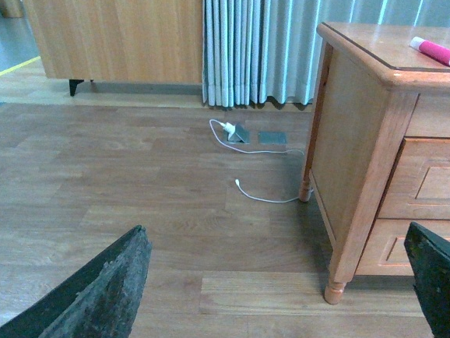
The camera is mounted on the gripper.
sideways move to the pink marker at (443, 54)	0.255 metres to the right
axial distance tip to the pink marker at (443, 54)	0.353 metres
